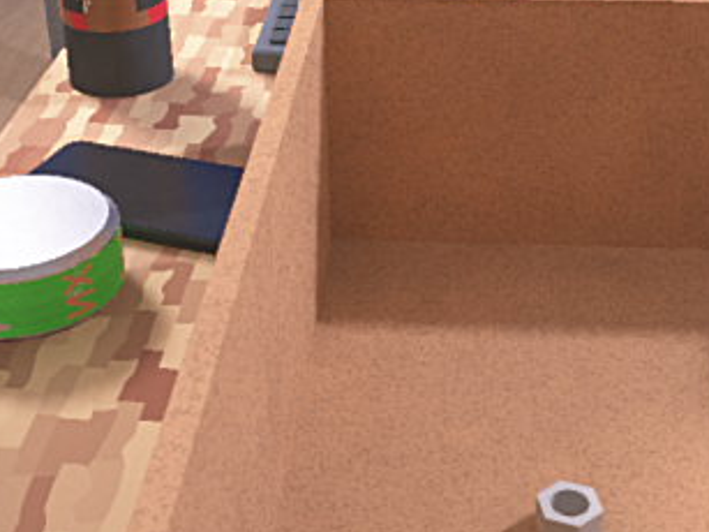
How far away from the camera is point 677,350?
0.53m

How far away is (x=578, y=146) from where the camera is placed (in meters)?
0.57

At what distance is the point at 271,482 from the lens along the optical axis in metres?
0.43

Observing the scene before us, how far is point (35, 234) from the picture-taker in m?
0.55

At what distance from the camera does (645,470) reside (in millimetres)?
466

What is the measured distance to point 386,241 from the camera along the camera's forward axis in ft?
1.97

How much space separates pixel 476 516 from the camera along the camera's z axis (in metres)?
0.45
